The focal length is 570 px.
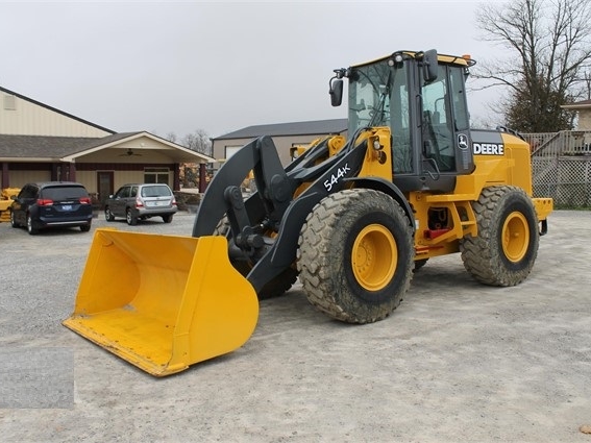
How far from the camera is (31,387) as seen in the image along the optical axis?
13.9 feet

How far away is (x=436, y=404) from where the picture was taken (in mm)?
3906

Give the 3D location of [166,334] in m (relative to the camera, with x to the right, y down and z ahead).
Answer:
(-1.19, 1.04, 5.21)

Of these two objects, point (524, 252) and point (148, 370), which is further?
point (524, 252)

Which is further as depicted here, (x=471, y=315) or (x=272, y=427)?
(x=471, y=315)

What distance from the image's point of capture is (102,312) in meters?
5.99

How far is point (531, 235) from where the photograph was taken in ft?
26.6

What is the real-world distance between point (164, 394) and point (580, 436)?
277 centimetres

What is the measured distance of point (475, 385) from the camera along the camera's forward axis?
426 cm

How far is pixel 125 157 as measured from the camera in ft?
98.3

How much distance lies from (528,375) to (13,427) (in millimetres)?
3736

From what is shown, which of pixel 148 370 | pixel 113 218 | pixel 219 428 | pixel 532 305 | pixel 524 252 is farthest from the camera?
pixel 113 218

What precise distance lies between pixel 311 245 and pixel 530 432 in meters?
2.56

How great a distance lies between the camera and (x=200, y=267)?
4578 mm

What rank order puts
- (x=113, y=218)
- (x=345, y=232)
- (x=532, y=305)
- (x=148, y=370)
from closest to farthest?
(x=148, y=370)
(x=345, y=232)
(x=532, y=305)
(x=113, y=218)

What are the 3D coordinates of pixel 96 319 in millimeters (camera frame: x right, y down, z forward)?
(-2056, 1012, 5813)

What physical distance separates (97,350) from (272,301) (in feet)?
8.02

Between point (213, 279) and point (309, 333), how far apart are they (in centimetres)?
142

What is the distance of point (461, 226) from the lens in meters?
7.32

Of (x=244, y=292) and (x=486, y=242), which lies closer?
(x=244, y=292)

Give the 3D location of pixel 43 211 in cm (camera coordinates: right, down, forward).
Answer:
(-753, -31, 1679)

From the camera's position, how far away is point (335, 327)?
5778mm

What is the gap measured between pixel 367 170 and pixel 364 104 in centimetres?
131
